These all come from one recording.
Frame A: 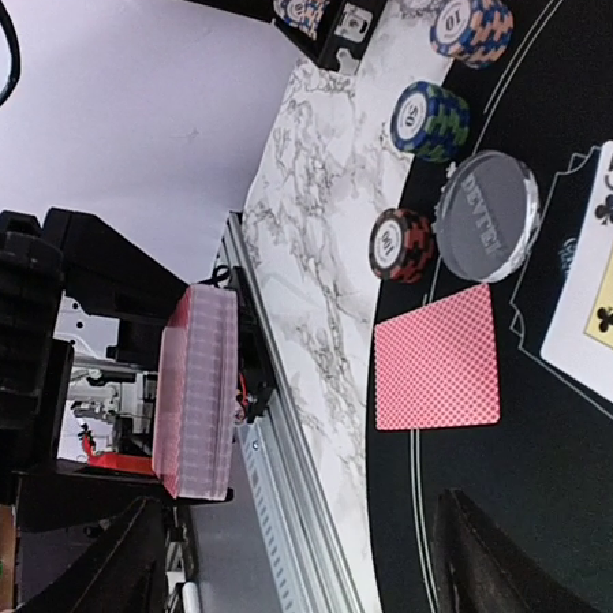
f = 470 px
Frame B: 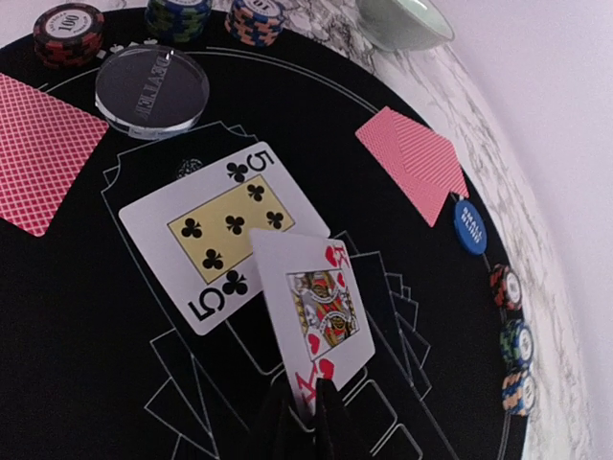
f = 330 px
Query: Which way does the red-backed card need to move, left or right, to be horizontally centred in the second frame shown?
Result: right
